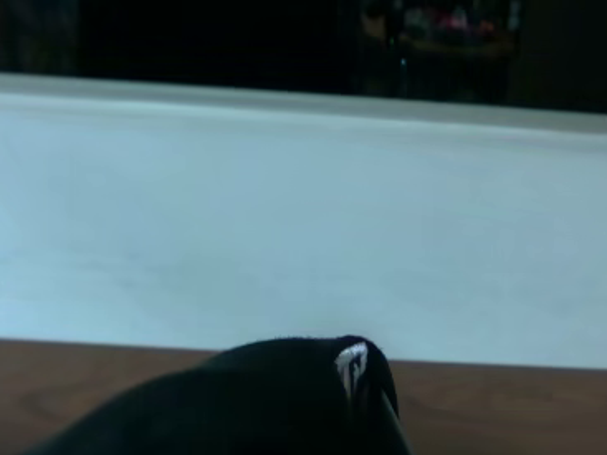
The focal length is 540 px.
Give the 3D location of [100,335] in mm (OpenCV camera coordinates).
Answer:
(-291, 155, 790)

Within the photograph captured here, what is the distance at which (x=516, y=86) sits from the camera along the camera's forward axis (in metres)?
0.669

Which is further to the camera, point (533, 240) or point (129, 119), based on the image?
point (533, 240)

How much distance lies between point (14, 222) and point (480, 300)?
2.029ft

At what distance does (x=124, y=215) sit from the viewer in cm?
68.2

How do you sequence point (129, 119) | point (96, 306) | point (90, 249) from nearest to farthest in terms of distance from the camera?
point (129, 119) → point (90, 249) → point (96, 306)

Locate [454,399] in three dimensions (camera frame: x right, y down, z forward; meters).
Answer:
(0.210, 0.239, 0.733)

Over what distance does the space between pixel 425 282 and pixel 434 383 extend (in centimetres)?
15.6

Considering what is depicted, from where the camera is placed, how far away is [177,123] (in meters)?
0.616

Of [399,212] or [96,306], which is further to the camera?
[96,306]

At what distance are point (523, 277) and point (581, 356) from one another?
18.9 centimetres

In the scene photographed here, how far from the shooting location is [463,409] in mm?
720

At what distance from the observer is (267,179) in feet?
2.119

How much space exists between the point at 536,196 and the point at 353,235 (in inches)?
9.10

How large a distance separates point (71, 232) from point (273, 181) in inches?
10.67

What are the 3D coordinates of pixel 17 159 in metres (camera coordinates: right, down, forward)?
(-0.335, -0.080, 0.649)

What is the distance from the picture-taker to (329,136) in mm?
613

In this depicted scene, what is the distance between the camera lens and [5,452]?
0.650 meters

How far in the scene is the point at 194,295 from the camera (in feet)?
2.439

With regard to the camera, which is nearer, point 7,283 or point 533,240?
point 533,240

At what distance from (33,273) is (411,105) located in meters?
0.540

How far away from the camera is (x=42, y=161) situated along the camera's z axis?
64.9cm

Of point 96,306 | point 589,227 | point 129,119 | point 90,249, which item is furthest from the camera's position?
point 96,306
